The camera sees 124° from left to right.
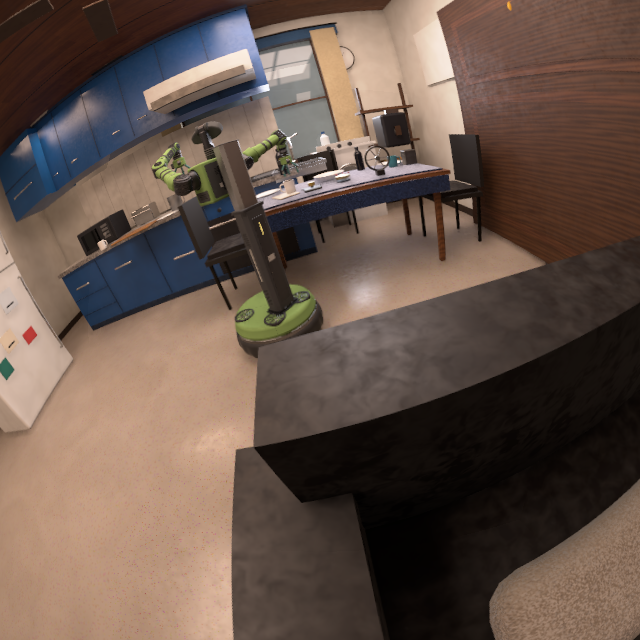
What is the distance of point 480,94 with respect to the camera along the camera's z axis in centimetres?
172.9

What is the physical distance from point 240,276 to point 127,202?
7.183 feet

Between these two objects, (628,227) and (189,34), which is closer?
(628,227)

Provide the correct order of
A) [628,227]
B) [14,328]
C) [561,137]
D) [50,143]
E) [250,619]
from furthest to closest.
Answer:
1. [50,143]
2. [14,328]
3. [561,137]
4. [628,227]
5. [250,619]

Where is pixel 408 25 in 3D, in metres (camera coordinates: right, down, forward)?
(1.067, -3.552, 2.166)

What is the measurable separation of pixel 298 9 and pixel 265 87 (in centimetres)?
134.0

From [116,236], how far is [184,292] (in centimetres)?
107.7

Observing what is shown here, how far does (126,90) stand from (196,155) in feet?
4.27

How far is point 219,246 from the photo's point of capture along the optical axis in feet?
7.62

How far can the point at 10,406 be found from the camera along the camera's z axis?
1.54 metres

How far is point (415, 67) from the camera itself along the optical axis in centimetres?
259.8

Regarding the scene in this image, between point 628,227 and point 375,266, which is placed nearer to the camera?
point 628,227

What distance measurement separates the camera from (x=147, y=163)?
10.040 ft

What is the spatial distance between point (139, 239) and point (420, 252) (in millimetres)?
2843

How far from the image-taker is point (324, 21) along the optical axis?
247.8cm

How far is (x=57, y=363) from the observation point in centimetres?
231.8

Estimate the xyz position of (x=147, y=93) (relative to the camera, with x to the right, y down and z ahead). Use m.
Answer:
(-1.621, -2.129, 1.854)

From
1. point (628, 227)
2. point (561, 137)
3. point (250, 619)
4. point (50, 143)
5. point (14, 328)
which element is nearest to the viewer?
point (250, 619)

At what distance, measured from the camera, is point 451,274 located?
2.05 m

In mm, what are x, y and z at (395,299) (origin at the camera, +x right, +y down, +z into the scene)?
(516, -140, 1970)

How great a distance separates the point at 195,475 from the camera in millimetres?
1184

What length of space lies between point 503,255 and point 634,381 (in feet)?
6.34

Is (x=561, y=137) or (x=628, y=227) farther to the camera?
(x=561, y=137)
